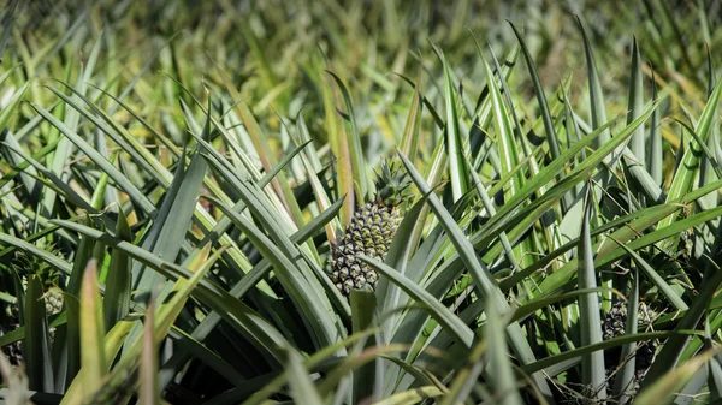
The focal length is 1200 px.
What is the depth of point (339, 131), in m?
2.633
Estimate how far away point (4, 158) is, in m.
2.787
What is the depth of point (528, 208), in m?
2.132
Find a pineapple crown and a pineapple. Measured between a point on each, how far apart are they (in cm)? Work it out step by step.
Pineapple crown: at (391, 184), depth ≈ 224.4 cm
Pineapple: at (370, 231), depth ≈ 222.0 cm
Gap in the image plane ≈ 9.7 cm
Depth gap = 224.4 − 222.0 = 2.4 cm
Distance = √(gap in the image plane² + depth gap²) = √(9.7² + 2.4²) = 10.0 cm
